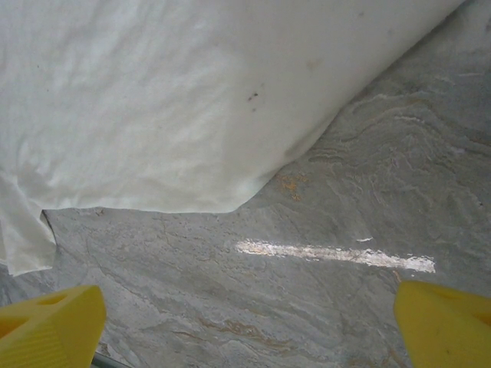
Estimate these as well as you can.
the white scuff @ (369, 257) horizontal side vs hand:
right
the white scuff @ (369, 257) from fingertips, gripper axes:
right 0.061 m; down 0.026 m; forward 0.051 m
